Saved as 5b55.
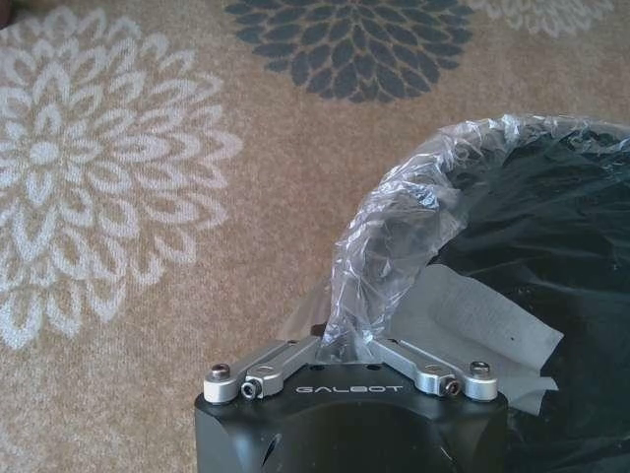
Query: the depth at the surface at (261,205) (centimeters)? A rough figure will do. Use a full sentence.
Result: From the viewpoint of this photo, the surface at (261,205) is 46 cm away.
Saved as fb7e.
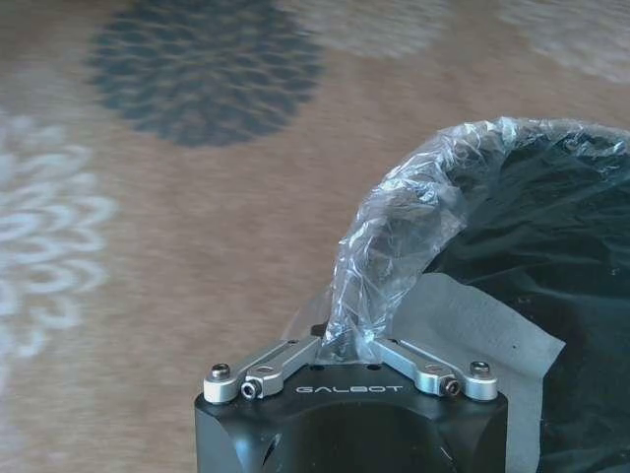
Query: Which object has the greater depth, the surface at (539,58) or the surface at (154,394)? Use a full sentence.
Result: In terms of distance to the camera, between the surface at (539,58) and the surface at (154,394) the larger belongs to the surface at (539,58).
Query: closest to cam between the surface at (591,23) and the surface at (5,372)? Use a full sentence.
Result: Checking the surface at (591,23) against the surface at (5,372), the one with less depth is the surface at (5,372).
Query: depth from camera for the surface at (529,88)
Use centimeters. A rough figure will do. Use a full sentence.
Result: The surface at (529,88) lies at roughly 69 cm from the camera.
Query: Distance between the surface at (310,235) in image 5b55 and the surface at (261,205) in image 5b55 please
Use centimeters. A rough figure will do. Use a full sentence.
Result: In the real scene, the surface at (310,235) in image 5b55 and the surface at (261,205) in image 5b55 are separated by 7 cm, point to point.
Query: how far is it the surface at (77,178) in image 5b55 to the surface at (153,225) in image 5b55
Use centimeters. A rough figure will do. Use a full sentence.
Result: A string stretched from the surface at (77,178) in image 5b55 to the surface at (153,225) in image 5b55 would measure 11 cm.
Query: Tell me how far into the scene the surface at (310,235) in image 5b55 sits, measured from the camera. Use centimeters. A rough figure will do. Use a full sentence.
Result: As far as I can tell, the surface at (310,235) in image 5b55 is 45 cm from the camera.
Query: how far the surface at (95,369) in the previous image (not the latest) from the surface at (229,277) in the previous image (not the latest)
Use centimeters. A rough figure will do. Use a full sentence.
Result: The straight-line distance between the surface at (95,369) in the previous image (not the latest) and the surface at (229,277) in the previous image (not the latest) is 16 cm.
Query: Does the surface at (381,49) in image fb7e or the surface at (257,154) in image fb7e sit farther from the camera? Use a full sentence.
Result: Given the surface at (381,49) in image fb7e and the surface at (257,154) in image fb7e, the farther one from the lens is the surface at (381,49) in image fb7e.
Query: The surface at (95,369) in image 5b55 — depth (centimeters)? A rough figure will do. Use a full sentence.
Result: The range from the camera to the surface at (95,369) in image 5b55 is 38 cm.
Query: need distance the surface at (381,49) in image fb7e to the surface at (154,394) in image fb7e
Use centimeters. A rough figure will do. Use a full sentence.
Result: The vector from the surface at (381,49) in image fb7e to the surface at (154,394) in image fb7e has a length of 65 cm.
